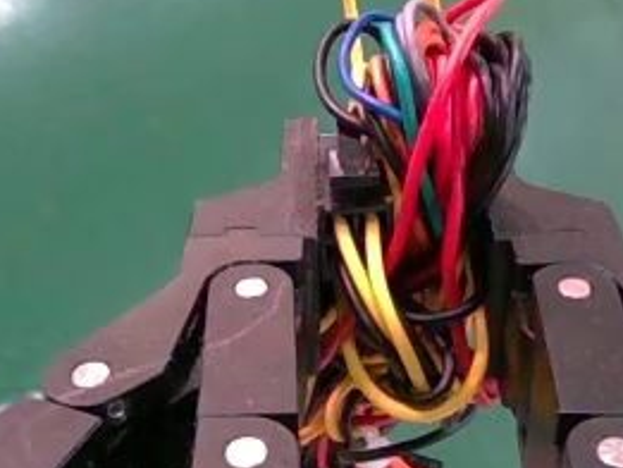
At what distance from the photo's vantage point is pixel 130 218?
1655 millimetres

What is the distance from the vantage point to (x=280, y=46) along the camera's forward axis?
6.875 feet

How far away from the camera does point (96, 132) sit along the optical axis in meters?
1.67

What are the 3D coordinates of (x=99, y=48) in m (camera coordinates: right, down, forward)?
(-0.359, -0.314, 1.742)

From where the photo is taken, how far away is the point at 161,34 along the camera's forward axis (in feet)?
6.11

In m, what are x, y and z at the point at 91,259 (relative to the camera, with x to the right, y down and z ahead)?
(-0.329, 0.035, 1.572)

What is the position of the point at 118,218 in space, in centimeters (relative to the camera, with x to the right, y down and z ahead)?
(-30.2, -2.7, 163.4)

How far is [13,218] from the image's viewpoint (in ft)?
4.94

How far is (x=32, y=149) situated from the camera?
157.2 centimetres

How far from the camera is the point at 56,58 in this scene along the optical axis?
5.468 ft

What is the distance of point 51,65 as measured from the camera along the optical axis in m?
1.66

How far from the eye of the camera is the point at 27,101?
63.04 inches
